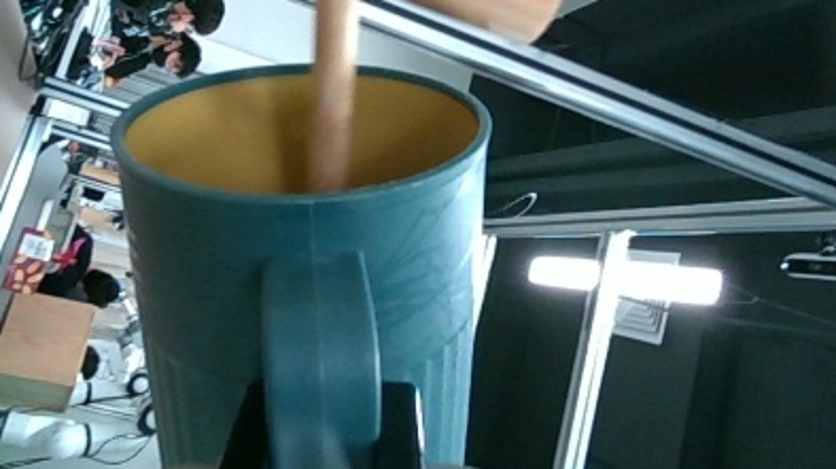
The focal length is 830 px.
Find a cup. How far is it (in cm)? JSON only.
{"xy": [221, 215], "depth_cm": 14.6}
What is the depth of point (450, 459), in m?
0.17
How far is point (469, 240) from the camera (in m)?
0.17
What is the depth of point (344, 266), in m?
0.14
